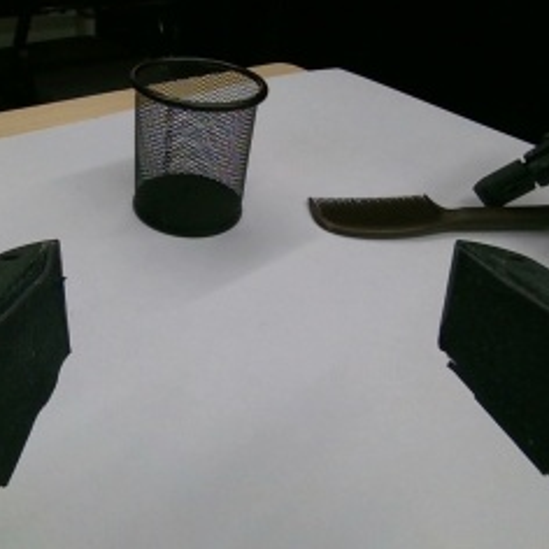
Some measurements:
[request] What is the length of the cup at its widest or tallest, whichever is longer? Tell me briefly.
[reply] The longest visible dimension of the cup is 12.7 cm.
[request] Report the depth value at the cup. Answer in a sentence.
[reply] The distance between the lens and the cup is 34.2 cm.
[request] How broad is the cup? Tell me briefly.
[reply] The cup is approximately 7.5 cm in width.
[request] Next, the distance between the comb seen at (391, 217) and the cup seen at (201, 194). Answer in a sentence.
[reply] Measured in 3D, the distance from the comb seen at (391, 217) to the cup seen at (201, 194) is 15.8 cm.
